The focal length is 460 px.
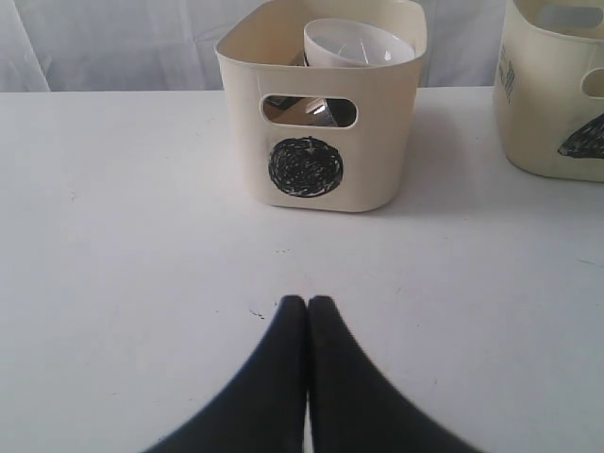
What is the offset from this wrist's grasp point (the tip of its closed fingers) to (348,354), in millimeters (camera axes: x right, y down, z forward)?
(7, -4, -33)

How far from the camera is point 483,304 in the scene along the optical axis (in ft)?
1.12

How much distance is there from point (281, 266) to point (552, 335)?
20.0 cm

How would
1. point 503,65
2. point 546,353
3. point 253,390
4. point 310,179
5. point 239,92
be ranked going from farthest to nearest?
point 503,65, point 310,179, point 239,92, point 546,353, point 253,390

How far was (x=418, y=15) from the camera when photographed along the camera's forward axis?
0.47 m

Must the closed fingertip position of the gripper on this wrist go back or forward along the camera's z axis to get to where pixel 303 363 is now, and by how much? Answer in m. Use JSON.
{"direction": "back", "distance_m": 0.032}

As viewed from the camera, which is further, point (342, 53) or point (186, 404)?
point (342, 53)

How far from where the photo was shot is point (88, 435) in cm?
26.4

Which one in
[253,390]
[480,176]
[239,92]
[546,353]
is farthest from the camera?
[480,176]

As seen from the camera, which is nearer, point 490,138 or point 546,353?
point 546,353

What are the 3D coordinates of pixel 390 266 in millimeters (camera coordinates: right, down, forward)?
(73, 50, 378)

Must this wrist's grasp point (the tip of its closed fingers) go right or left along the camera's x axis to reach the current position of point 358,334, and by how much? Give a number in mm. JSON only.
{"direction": "right", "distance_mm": 38}

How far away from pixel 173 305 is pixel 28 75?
0.62 metres

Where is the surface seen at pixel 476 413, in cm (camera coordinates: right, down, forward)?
(10.1, 12.0, 27.0)

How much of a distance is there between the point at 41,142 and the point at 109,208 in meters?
0.20

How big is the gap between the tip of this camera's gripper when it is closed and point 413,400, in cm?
19.1

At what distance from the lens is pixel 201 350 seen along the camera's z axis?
1.022ft

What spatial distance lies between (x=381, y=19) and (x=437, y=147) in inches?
6.32

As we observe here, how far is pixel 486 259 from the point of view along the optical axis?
38.4 centimetres

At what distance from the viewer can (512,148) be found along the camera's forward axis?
496mm

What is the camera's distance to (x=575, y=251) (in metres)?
0.39

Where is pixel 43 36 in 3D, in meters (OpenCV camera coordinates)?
(-0.398, -0.263, 0.728)

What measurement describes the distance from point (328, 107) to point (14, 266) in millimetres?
290

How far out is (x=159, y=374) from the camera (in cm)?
29.7

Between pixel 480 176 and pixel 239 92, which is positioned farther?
pixel 480 176

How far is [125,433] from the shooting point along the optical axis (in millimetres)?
264

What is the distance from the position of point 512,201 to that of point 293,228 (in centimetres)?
21.6
